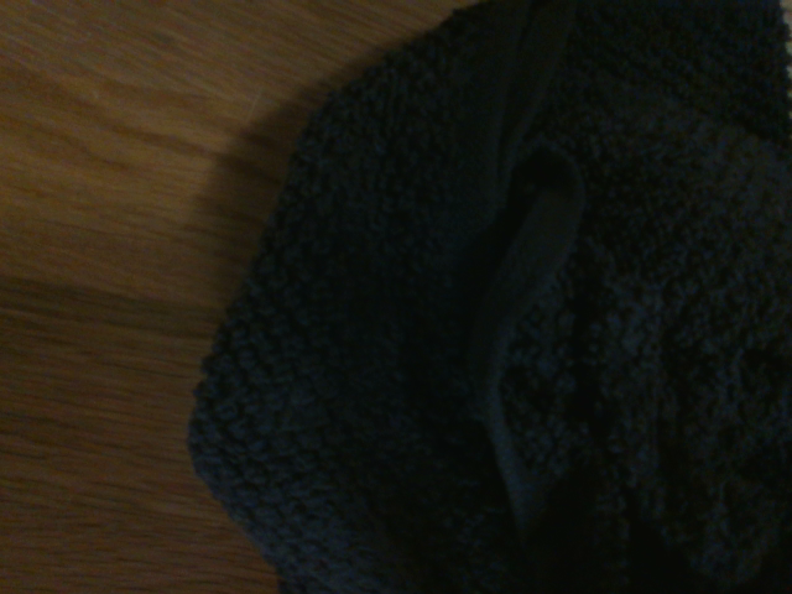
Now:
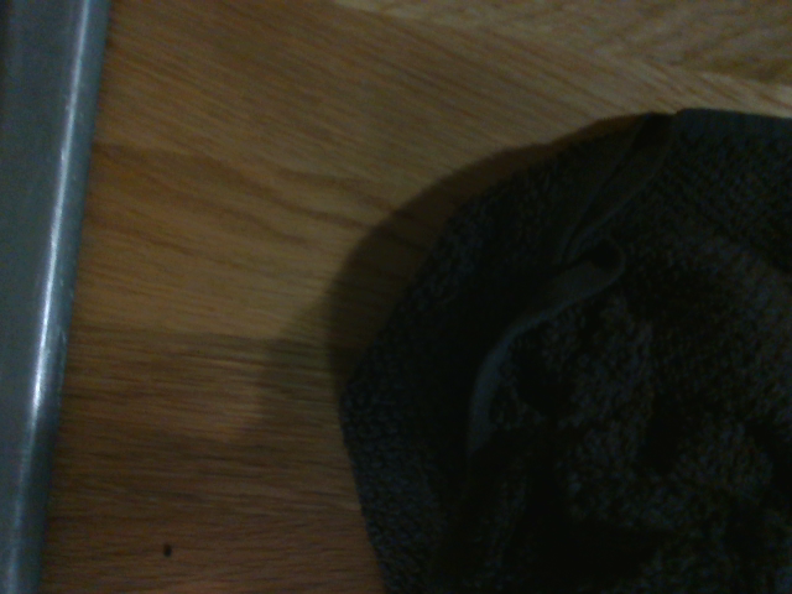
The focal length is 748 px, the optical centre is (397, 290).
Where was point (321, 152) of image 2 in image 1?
[159, 62]
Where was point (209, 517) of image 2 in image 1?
out of view
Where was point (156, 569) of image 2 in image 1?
out of view
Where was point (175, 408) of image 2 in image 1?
out of view
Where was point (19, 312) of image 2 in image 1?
out of view
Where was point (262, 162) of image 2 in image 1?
[87, 72]
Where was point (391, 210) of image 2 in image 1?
[242, 136]
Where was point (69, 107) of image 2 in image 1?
out of view
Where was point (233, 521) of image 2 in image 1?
[6, 512]
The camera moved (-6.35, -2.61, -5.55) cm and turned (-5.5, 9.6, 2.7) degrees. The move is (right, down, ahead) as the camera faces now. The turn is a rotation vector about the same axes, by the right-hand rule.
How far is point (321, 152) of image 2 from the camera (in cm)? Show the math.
In image 1: (159, 62)
Lens distortion: small
Corrected for the turn = (159, 62) rotated by (5.5, -9.6, -2.7) degrees = (-14, -24)
Shift in x = -14 - 321 = -335 px
Pixels from centre = -14 - 397 = -411 px
Depth = (focal length × move right - pixels from centre × move ahead) / shift = (748 × (-6.35) - (-411) × (-5.55)) / (-335) = (-4749.8 - 2281.05) / (-335) = -7030.85 / (-335) = 21.0 cm
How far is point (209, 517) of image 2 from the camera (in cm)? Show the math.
In image 1: out of view, so can't triangulate
Depth by eye ≈ 20.5 cm
